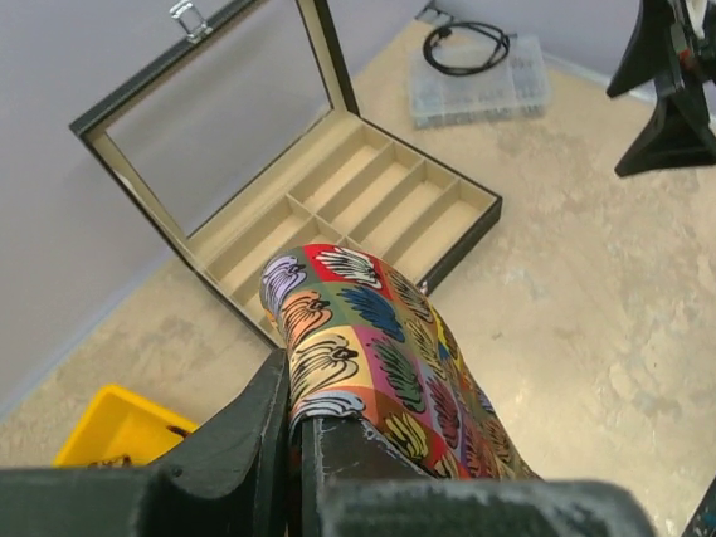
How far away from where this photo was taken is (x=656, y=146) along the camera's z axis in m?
0.452

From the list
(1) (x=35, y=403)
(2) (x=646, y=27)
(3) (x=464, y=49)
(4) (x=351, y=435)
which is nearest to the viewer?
(4) (x=351, y=435)

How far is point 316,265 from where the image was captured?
14.5 centimetres

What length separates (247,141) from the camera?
74.4cm

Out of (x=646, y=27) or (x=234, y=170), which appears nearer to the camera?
(x=646, y=27)

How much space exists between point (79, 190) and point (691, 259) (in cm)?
75.2

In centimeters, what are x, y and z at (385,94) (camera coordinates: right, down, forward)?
(4.4, -28.5, 89.6)

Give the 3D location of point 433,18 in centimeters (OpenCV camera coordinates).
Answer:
(13.3, -44.5, 97.3)

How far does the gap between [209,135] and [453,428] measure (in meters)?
0.634

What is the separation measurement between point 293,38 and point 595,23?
464mm

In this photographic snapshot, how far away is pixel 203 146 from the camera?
68.9 centimetres

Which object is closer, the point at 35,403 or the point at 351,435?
the point at 351,435

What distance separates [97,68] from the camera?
581 mm

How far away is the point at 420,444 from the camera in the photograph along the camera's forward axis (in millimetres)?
105

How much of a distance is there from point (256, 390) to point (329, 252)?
2.10 inches

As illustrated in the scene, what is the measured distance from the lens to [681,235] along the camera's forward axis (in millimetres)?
701

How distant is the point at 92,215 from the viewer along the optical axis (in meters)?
0.675

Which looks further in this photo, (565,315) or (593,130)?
(593,130)

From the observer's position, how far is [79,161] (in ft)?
2.042

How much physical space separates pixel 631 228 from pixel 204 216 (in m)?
0.570

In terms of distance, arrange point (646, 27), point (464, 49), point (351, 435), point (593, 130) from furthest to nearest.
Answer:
point (464, 49)
point (593, 130)
point (646, 27)
point (351, 435)

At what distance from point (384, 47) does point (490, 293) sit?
0.502m

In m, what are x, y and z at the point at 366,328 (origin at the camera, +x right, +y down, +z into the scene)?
(0.002, 0.014, 0.123)
